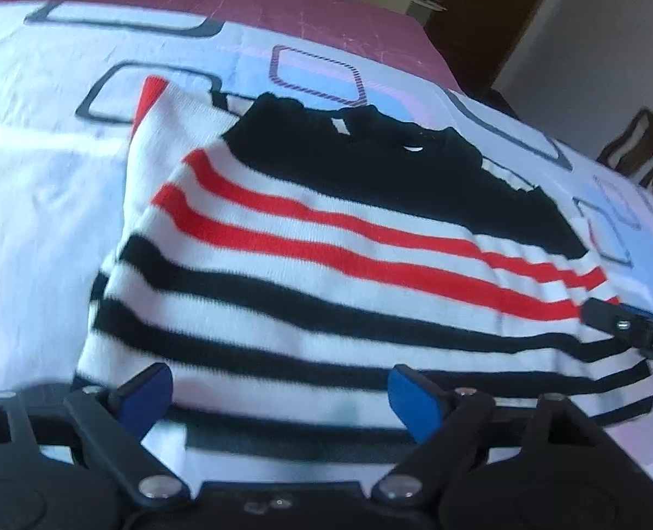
Out of the surface at 446,10 and the surface at 381,323, which one is the farther away?
Answer:
The surface at 446,10
Find the distance between the small knit sweater at pixel 336,253 and the camera. Roughly is fine.
Answer:
Around 0.2 m
Tell me the distance from the viewpoint to the surface at 298,74. Roughly is fine.
Answer:
Around 0.4 m
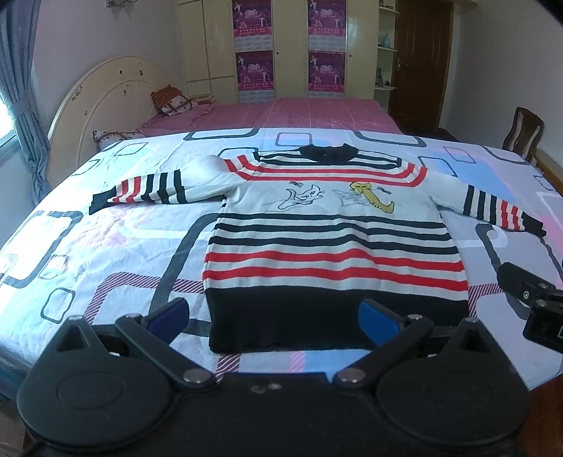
Out of the bed at pixel 106,253 and the surface at 446,172, which one is the farther away?
Answer:
The surface at 446,172
Find the distance between the surface at 211,112 and the camera. Roughly is fine.
Answer:
Around 1.9 m
Tell me the distance from the viewpoint to the surface at 287,71. Roughly is fine.
Answer:
Around 2.2 m
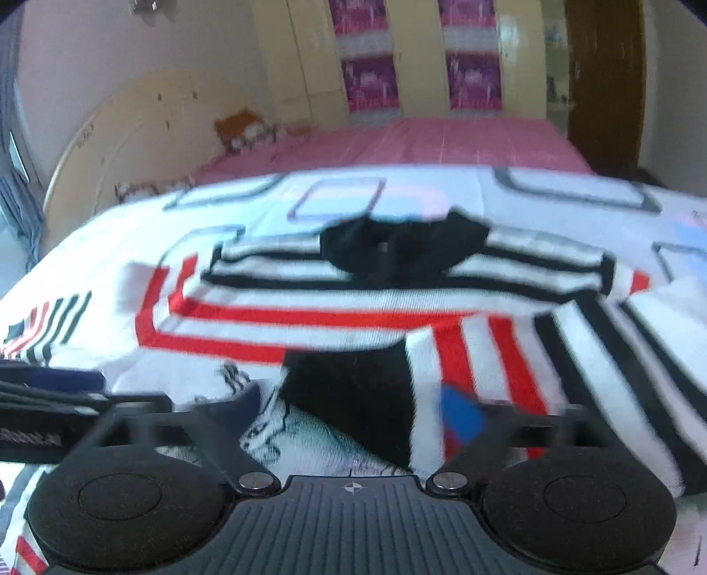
Out of the surface at 421,453 and the surface at 305,219, which one is the farther away?
Answer:
The surface at 305,219
Find the distance between the surface at 127,371 and the camera. Roughly is fine.
Answer:
Around 0.2 m
Tell me the distance from the viewpoint to the surface at 257,331. Roughly is fine.
Answer:
Around 0.2 m
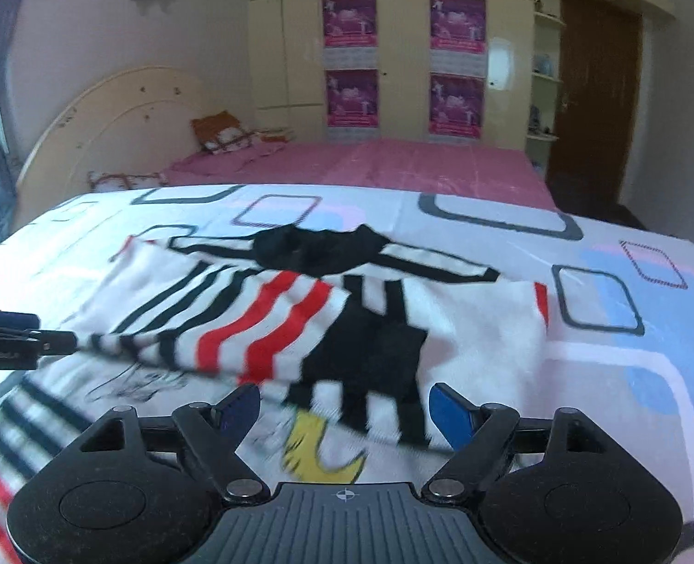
Out of the dark door at pixel 595,102 and the shirt at pixel 369,347, which one is the farther away?
Answer:
The dark door
Find the distance between the pink cover at pixel 369,167 and the camera. Roughly is fine.
Answer:
Around 1.3 m
Tell me the distance from the viewpoint to the surface at 337,290. Roughly is fine.
Answer:
Around 0.3 m
